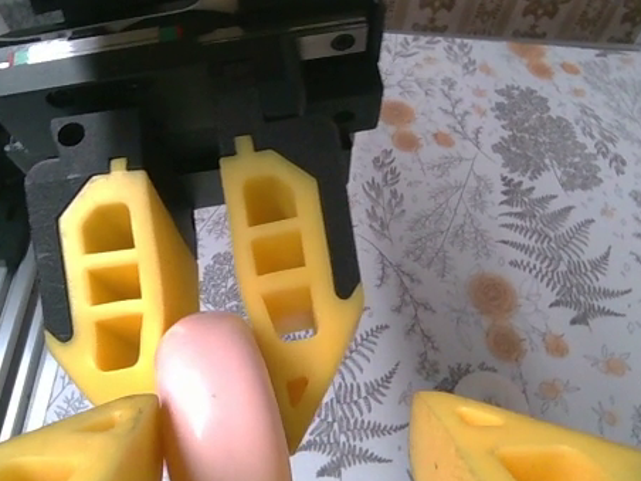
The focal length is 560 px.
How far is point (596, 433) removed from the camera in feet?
1.297

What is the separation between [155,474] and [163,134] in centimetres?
8.4

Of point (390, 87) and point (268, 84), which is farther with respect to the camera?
point (390, 87)

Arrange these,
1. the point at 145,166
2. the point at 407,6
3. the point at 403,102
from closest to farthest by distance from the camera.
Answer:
the point at 145,166
the point at 403,102
the point at 407,6

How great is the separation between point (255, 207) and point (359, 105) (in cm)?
4.6

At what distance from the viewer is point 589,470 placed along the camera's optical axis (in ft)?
0.233

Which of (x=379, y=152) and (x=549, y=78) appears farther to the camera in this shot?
(x=549, y=78)

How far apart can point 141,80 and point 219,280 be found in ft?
1.038

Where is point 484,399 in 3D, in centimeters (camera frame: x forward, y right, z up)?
(39.5, 11.2, -10.9)

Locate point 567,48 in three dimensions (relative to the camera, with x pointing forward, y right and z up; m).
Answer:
(0.678, 0.301, 0.234)

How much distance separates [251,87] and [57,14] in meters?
0.042

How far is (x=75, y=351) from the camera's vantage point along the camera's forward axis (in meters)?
0.112

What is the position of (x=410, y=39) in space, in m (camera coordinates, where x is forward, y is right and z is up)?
(0.651, 0.106, 0.239)

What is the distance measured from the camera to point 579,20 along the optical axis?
0.754 metres

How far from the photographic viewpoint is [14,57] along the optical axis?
11.9cm

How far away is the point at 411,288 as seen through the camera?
1.458 ft

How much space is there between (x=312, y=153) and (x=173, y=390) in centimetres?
5.5

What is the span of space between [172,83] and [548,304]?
403 millimetres

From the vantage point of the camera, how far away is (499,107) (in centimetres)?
59.5

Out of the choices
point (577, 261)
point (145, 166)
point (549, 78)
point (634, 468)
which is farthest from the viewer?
point (549, 78)

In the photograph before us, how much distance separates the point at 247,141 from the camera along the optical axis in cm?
11.5

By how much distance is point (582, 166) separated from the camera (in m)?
0.555

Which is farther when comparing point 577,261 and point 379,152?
point 379,152
